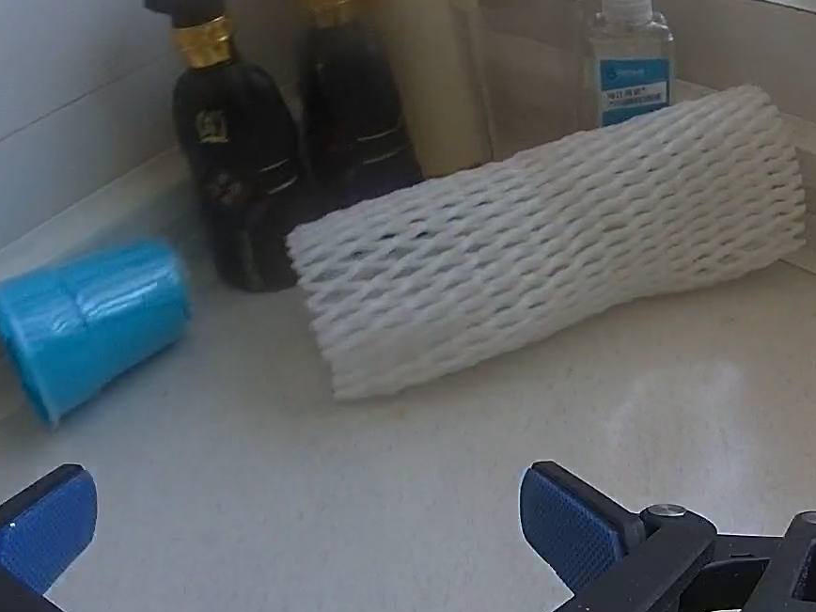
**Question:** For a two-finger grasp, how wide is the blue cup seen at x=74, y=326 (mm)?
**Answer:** ~51 millimeters

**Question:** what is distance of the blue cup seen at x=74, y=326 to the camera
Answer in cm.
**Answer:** ~26.7 centimeters

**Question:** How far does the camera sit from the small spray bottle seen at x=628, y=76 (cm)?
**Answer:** ~26.7 centimeters

